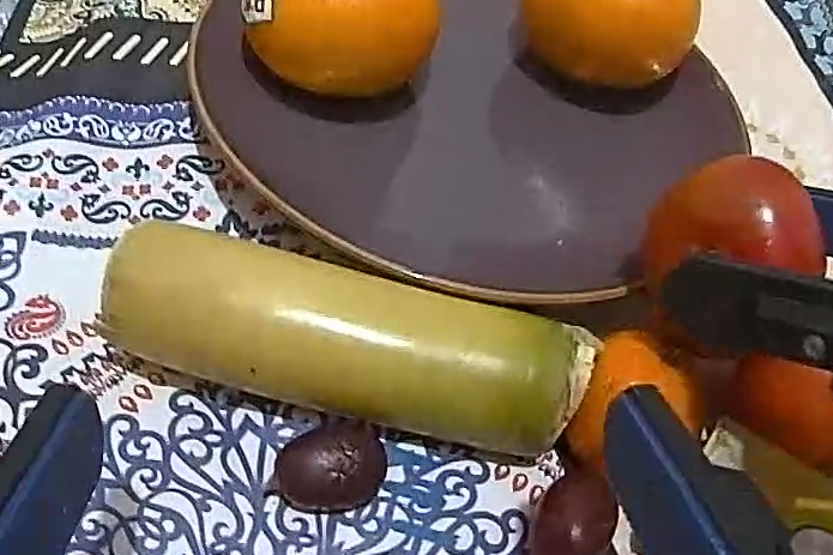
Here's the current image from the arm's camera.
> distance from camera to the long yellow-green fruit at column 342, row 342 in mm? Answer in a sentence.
The depth is 157 mm.
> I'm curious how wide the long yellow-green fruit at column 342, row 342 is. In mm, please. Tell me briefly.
33 mm or so.
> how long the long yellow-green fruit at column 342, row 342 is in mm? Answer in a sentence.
I make the long yellow-green fruit at column 342, row 342 about 110 mm.
